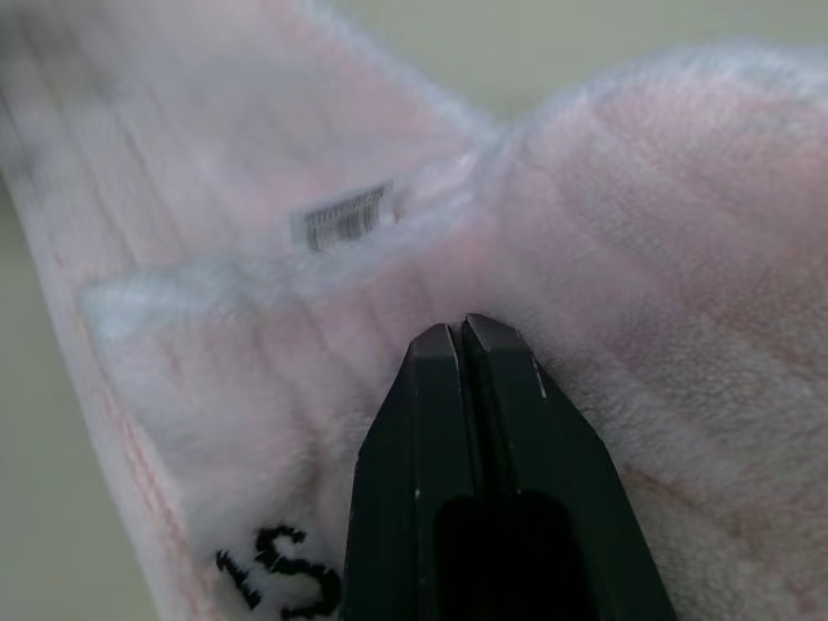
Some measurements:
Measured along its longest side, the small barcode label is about 18 millimeters.
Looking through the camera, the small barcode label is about 112 millimeters away.
